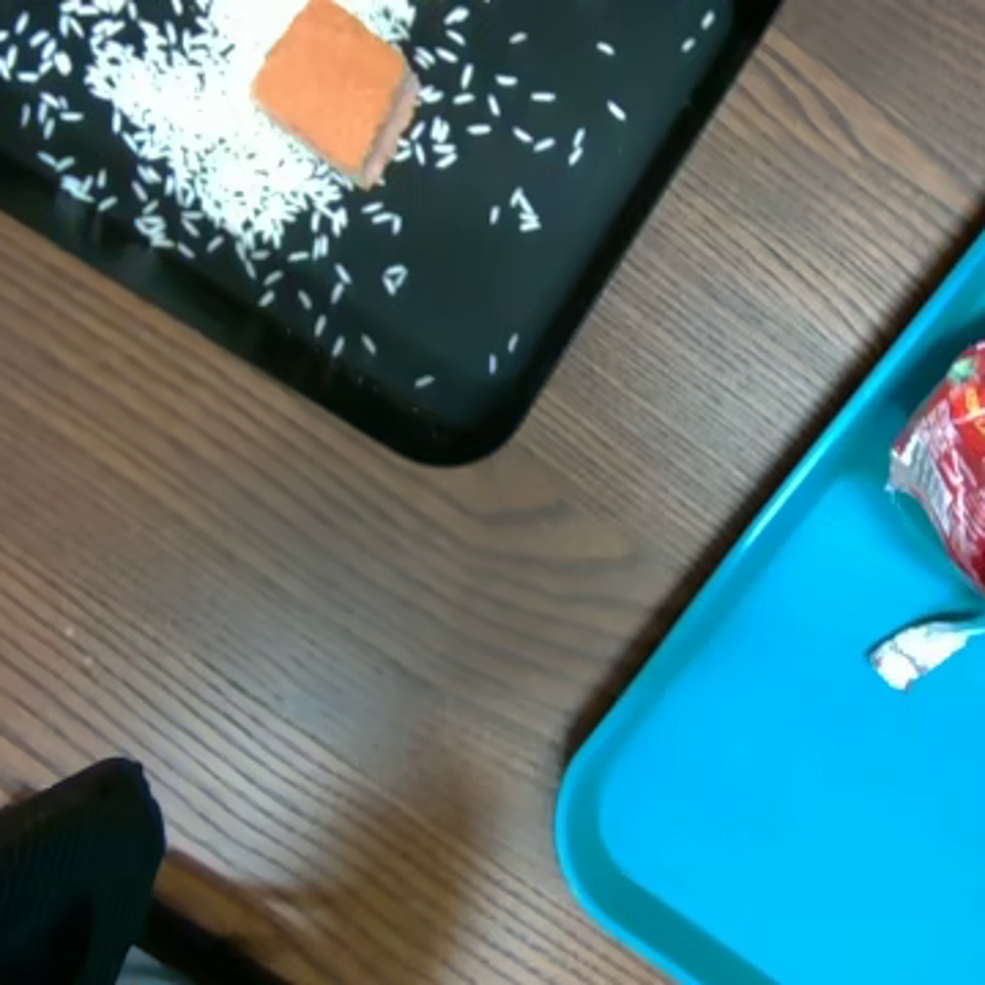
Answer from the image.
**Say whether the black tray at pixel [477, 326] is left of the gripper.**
Yes

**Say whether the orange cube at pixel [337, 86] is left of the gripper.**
Yes

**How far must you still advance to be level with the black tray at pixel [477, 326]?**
It's 211 mm.

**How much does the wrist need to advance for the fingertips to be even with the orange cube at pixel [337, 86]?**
Close to 210 mm.

